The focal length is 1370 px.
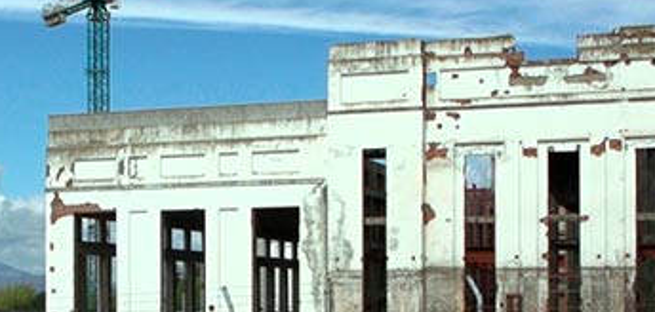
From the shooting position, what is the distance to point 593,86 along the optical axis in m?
38.6

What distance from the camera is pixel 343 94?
4031 centimetres

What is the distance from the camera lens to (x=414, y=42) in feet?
130

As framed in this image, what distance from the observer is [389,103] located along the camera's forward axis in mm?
39847

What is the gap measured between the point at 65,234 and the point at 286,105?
8.51 meters

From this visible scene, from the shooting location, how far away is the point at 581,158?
1520 inches

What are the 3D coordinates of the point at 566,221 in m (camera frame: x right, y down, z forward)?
(7.02, 1.97, 41.55)

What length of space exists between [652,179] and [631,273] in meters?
6.39

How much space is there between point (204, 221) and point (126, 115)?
434cm

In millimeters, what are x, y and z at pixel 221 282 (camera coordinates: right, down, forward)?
(-3200, 3845, 41429)

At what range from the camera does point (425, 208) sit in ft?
130

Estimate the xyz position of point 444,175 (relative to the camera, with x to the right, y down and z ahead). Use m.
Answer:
(3.29, 0.58, 39.46)

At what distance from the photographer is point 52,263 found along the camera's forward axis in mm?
43506

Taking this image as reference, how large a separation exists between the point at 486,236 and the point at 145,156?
35.5 ft

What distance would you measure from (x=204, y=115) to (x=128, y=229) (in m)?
4.42

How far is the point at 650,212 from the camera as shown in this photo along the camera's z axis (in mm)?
41459

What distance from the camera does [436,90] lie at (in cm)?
3957

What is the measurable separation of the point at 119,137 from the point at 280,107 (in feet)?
17.9
